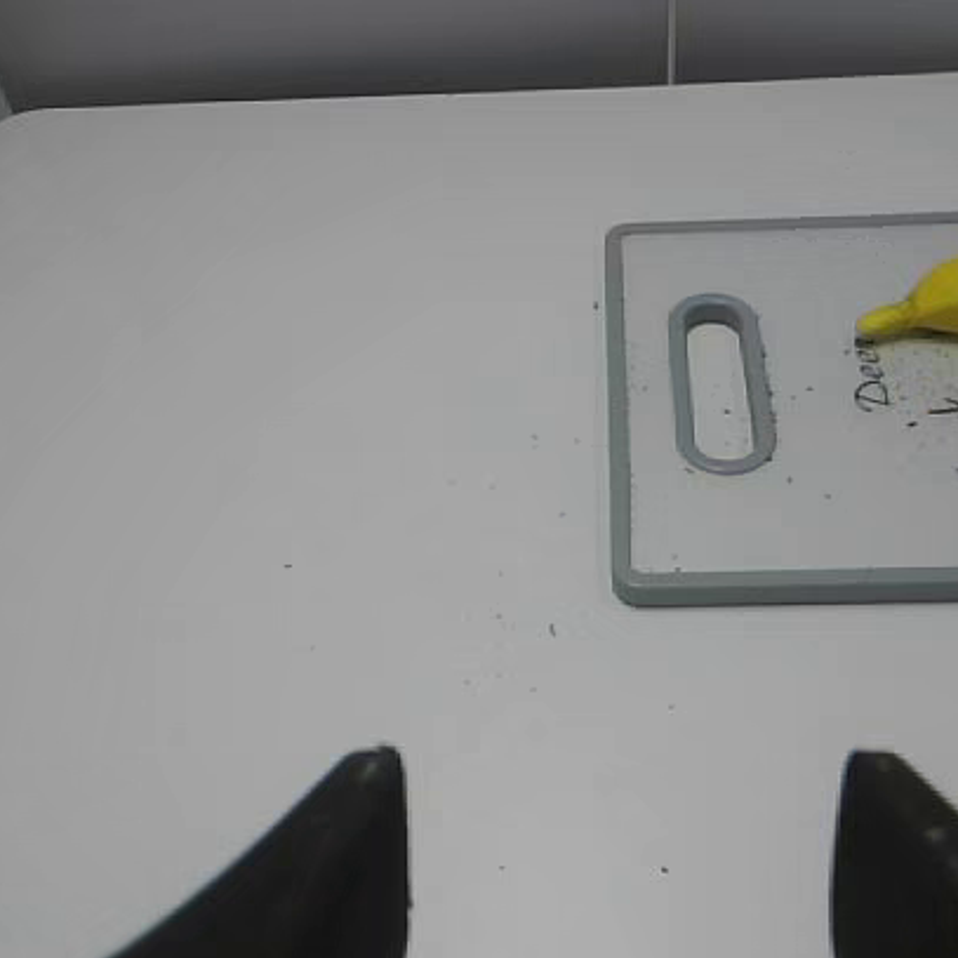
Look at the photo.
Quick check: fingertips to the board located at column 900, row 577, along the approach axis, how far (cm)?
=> about 28.7 centimeters
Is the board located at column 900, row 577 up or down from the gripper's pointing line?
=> down
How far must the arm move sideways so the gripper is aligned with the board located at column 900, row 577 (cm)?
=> right by 10.5 centimeters
